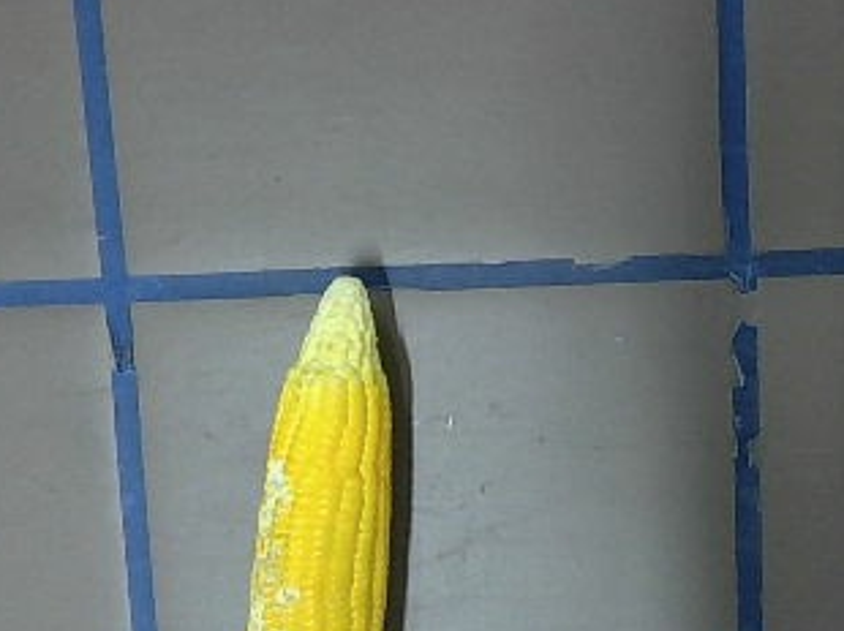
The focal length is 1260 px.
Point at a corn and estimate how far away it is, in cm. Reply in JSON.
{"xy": [319, 580], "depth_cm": 44.9}
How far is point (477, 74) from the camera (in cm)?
46.8
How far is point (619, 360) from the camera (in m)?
0.481
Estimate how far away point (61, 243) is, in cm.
48.3
